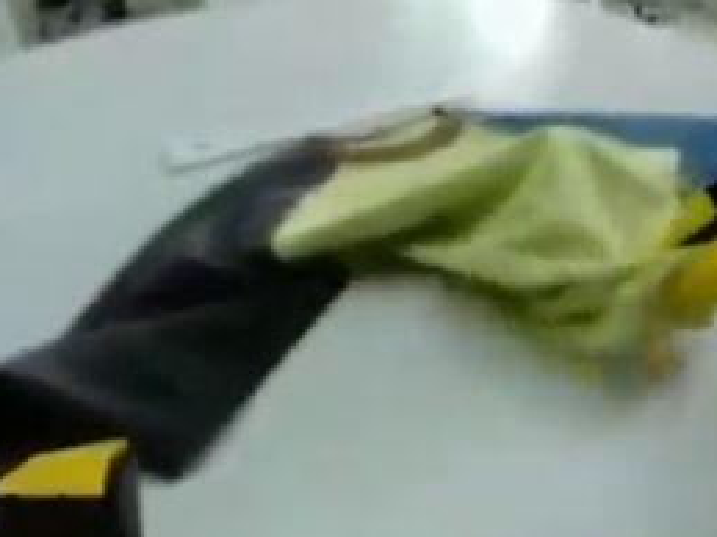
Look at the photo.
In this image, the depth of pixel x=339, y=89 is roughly 21.9 inches.
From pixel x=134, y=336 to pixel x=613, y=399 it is 8.8 inches.
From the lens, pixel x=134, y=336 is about 10.7 inches away.
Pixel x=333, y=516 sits 8.3 inches from the camera.
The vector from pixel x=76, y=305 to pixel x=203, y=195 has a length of 5.1 inches.
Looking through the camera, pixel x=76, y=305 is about 12.3 inches away.
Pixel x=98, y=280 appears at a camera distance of 13.1 inches.
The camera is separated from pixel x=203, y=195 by 16.0 inches.
